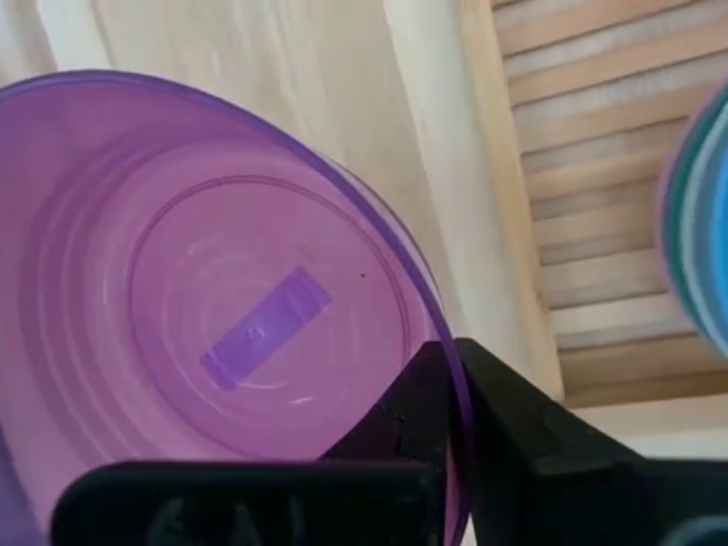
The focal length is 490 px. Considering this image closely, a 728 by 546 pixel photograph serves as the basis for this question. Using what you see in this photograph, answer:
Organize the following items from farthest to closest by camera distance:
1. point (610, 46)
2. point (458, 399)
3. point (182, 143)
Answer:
point (610, 46), point (182, 143), point (458, 399)

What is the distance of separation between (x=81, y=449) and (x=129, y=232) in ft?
0.189

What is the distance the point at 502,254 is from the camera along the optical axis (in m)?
0.287

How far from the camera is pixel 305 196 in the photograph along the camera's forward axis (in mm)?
120

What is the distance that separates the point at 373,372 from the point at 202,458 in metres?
0.055

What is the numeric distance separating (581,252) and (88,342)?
0.795 ft

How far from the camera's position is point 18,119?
0.094m

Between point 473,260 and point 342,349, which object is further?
point 473,260

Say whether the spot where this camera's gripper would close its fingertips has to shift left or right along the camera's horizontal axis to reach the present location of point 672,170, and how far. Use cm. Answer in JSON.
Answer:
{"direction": "right", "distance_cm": 10.4}

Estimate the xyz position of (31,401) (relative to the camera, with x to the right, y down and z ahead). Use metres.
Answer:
(-0.082, 0.032, 0.125)

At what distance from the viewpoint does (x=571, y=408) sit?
0.884ft

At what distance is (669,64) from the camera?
239mm

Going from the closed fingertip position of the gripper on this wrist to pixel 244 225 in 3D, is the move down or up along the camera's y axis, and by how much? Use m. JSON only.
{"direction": "up", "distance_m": 0.031}

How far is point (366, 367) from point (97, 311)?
72mm

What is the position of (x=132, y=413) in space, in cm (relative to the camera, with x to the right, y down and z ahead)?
(-6.3, 3.9, 13.8)

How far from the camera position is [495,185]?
28.0cm

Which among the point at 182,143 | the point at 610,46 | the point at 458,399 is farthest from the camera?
the point at 610,46

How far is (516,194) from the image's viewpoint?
0.263 metres

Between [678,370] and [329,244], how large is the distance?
24.3cm

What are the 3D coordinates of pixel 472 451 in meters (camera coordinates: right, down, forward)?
(0.018, 0.030, 0.080)

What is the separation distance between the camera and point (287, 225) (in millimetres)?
125

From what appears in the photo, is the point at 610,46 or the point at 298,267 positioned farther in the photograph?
the point at 610,46

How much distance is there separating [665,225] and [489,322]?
0.418 feet

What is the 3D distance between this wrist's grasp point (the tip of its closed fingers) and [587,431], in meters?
0.047

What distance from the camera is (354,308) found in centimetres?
12.6

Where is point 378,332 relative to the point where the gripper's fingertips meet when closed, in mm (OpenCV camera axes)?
(-14, -4, 18)

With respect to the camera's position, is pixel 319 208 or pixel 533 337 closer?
pixel 319 208
